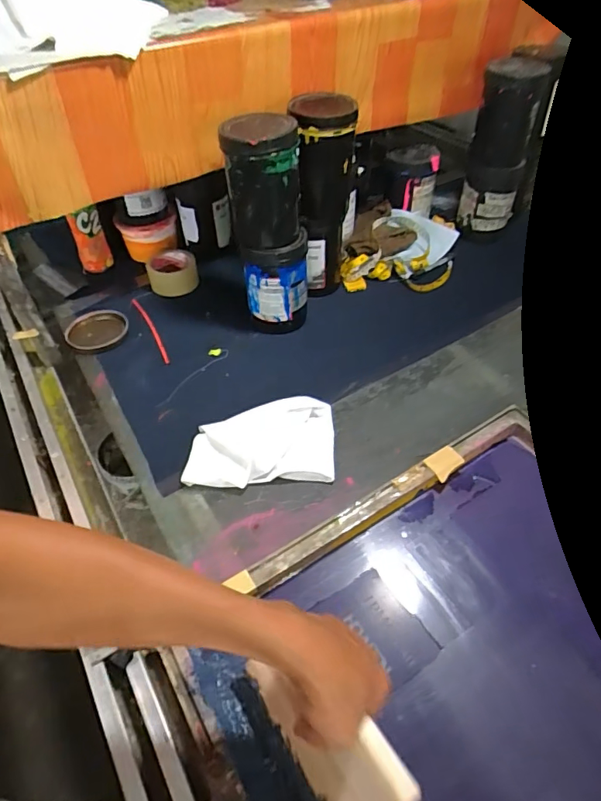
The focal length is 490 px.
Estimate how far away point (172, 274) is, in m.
0.991
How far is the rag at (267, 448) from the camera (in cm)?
69.5
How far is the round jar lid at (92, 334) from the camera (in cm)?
90.3
